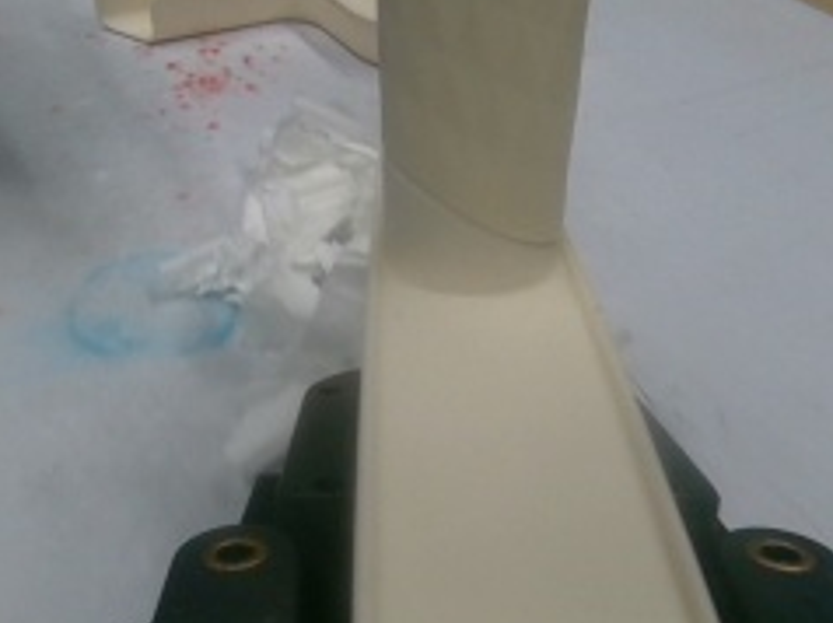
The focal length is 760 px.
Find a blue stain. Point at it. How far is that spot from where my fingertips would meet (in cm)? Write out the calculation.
Where the fingertips would meet: at (461, 457), depth ≈ 11.2 cm
Blue stain: at (138, 316), depth ≈ 20.8 cm
Ahead = object depth − fingertip depth = 20.8 − 11.2 = 9.6 cm
Right of the fingertips ≈ -8.1 cm
Down from the fingertips ≈ -3.3 cm
Distance = √(ahead² + right² + down²) = √(9.6² + (-8.1)² + (-3.3)²) = 13.0 cm
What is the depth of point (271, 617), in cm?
6.5
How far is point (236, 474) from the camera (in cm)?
17.7
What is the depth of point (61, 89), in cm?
28.6
